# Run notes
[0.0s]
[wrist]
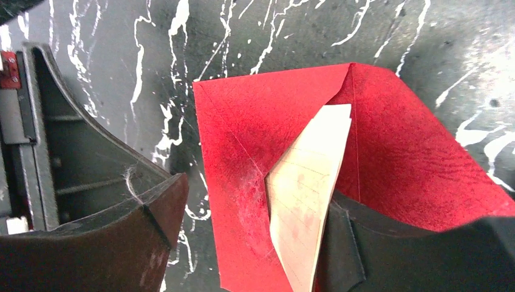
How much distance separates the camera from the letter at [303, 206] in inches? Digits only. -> 4.9
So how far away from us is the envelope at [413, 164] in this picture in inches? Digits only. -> 4.7
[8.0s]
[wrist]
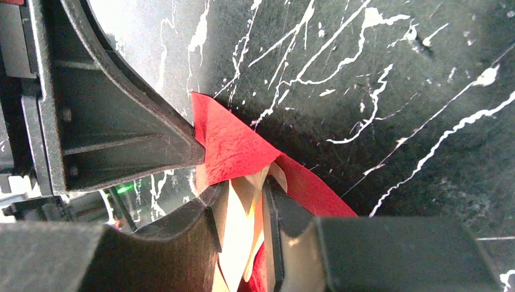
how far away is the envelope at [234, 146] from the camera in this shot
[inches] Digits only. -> 5.5
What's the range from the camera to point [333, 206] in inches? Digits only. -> 4.7
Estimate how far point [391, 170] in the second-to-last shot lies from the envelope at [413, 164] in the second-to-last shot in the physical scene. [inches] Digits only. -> 0.4
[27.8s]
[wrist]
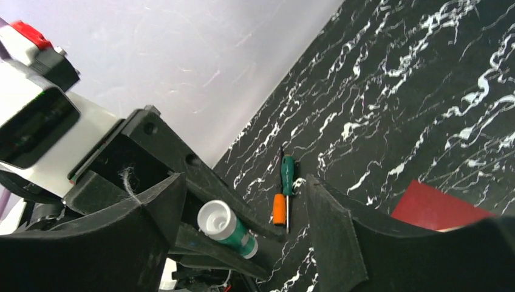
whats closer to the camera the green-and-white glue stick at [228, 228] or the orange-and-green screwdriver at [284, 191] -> green-and-white glue stick
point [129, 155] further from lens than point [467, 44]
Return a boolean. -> false
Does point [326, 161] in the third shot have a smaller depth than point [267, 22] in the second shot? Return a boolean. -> false
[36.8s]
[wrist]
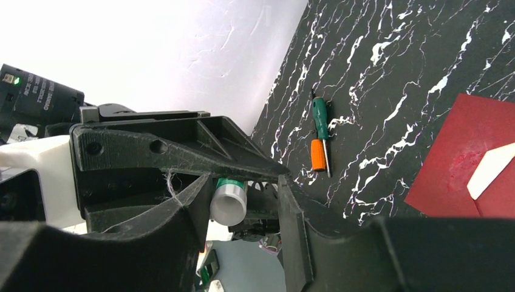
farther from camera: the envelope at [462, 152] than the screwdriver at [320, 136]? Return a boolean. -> false
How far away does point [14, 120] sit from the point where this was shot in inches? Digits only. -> 7.0
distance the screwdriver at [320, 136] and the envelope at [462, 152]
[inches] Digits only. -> 9.3
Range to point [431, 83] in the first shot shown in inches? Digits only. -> 4.4
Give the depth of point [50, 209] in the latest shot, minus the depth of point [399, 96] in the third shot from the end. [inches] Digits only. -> 2.6
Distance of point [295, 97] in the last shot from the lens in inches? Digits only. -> 24.7
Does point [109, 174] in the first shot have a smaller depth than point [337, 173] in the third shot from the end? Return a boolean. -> false
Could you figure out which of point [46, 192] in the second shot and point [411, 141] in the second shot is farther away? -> point [46, 192] in the second shot
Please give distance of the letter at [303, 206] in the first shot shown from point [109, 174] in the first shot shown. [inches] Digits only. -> 4.6
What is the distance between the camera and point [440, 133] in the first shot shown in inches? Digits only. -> 4.5
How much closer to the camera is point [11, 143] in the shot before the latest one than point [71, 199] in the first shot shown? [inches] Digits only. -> 0.9
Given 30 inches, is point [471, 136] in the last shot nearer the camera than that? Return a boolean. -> true
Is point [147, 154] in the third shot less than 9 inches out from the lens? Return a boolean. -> true
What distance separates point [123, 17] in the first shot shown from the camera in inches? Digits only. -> 7.9
